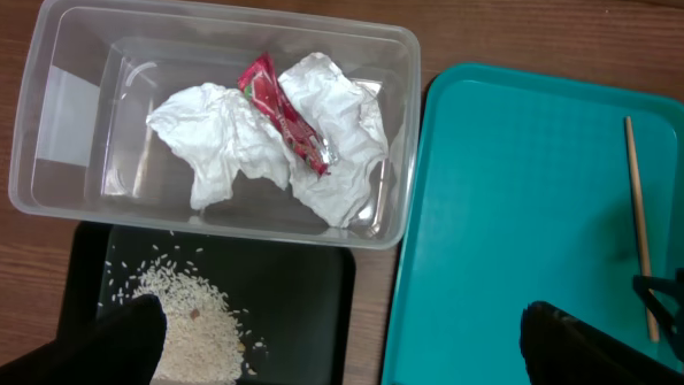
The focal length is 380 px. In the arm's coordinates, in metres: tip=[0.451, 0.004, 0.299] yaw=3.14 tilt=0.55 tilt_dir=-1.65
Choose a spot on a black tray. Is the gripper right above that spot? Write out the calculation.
Black tray: pixel (286, 280)
Where the gripper would land: (331, 248)
Offset right in the image ≈ -0.046 m
Offset up in the image ≈ -0.040 m
Image right, in the arm's axes = (cos(yaw), sin(yaw)) = (cos(3.14), sin(3.14)) = (-1.000, 0.002)
Image up, in the arm's axes = (-sin(yaw), cos(yaw)) = (-0.002, -1.000)
Move = offset right × image right + offset up × image up = -0.046 × (-1.000, 0.002) + (-0.040) × (-0.002, -1.000) = (0.046, 0.040) m
Goal = tip + move = (0.451, 0.004) + (0.046, 0.040) = (0.497, 0.044) m
Distance to move = √(0.046² + 0.040²) = 0.061 m
Lined up (within 0.02 m)? 0.061 ≥ 0.02, so no
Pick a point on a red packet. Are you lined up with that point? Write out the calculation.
Red packet: pixel (260, 89)
Where the gripper would land: (331, 248)
Offset right in the image ≈ -0.070 m
Offset up in the image ≈ 0.151 m
Image right, in the arm's axes = (cos(yaw), sin(yaw)) = (cos(3.14), sin(3.14)) = (-1.000, 0.002)
Image up, in the arm's axes = (-sin(yaw), cos(yaw)) = (-0.002, -1.000)
Move = offset right × image right + offset up × image up = -0.070 × (-1.000, 0.002) + 0.151 × (-0.002, -1.000) = (0.070, -0.151) m
Goal = tip + move = (0.451, 0.004) + (0.070, -0.151) = (0.521, -0.147) m
Distance to move = √(0.070² + (-0.151)²) = 0.166 m
Lined up (within 0.02 m)? 0.166 ≥ 0.02, so no
